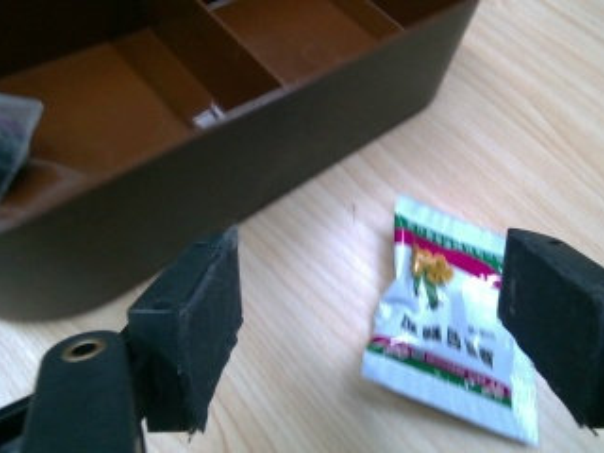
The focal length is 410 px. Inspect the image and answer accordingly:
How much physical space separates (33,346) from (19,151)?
2.87 inches

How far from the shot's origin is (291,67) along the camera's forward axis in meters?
0.222

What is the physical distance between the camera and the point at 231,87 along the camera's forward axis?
18.2 centimetres

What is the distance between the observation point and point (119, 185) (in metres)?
0.112

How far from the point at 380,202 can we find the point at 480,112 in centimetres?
8.9

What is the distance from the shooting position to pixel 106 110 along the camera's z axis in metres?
0.196

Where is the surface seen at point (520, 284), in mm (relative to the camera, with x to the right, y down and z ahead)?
(46, 12, 83)

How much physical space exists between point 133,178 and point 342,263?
0.296 ft

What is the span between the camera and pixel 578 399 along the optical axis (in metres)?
0.066

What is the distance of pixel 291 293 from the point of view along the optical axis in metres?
0.164

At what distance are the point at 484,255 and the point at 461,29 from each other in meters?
0.102

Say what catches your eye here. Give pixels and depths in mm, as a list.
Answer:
- box wall [248,178]: 152 mm
- packet [450,327]: 149 mm

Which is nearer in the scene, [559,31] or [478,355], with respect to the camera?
[478,355]

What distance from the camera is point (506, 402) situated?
0.475ft

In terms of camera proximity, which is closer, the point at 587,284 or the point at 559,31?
the point at 587,284

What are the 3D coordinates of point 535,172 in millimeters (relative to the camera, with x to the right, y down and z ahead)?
(122, -28, 205)

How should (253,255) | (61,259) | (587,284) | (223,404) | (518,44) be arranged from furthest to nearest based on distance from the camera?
(518,44) → (253,255) → (223,404) → (61,259) → (587,284)

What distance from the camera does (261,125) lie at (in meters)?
0.133
